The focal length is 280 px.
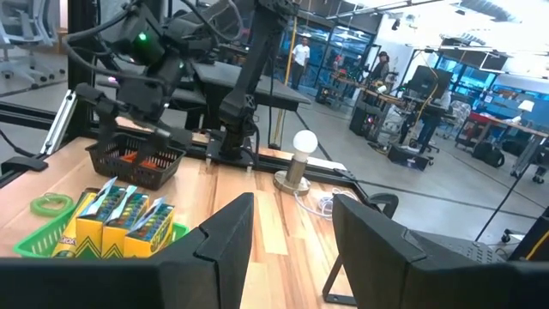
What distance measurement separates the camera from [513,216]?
11.062 ft

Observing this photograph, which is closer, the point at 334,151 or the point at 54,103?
the point at 54,103

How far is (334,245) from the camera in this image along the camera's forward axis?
53.5cm

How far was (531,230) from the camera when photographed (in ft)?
6.720

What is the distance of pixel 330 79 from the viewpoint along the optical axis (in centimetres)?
500.4

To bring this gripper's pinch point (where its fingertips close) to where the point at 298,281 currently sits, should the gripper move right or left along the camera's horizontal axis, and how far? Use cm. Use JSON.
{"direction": "right", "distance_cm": 2.9}

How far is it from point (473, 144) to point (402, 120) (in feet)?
4.840

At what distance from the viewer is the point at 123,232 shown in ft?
0.959

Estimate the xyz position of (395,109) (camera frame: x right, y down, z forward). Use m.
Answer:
(1.998, -0.759, 4.487)

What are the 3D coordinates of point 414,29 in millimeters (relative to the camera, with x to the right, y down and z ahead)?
(2343, -2087, 4541)

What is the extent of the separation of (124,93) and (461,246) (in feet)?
1.723

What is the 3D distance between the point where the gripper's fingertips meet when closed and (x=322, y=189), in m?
0.650

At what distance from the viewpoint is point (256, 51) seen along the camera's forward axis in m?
0.643

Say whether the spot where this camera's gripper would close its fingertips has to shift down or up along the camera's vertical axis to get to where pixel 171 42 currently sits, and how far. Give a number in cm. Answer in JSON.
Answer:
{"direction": "up", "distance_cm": 20.0}

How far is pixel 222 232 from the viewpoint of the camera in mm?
71

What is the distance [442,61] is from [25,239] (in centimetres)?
551.1

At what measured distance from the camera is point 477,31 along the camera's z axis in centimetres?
425.3

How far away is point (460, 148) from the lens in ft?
15.919

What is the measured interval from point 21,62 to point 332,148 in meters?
4.119

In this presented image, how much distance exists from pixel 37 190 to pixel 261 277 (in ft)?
1.292

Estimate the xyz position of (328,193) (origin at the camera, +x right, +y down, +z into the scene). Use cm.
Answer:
(14.8, 9.8, 73.0)

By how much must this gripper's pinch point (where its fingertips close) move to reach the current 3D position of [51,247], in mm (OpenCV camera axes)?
(-276, 91, 221)

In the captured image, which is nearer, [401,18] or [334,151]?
[334,151]

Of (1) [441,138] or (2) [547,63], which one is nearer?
(2) [547,63]

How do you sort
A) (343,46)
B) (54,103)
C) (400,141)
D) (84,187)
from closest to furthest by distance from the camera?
(84,187), (54,103), (400,141), (343,46)

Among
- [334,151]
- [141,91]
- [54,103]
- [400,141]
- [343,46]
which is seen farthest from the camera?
[343,46]

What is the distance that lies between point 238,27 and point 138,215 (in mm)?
390
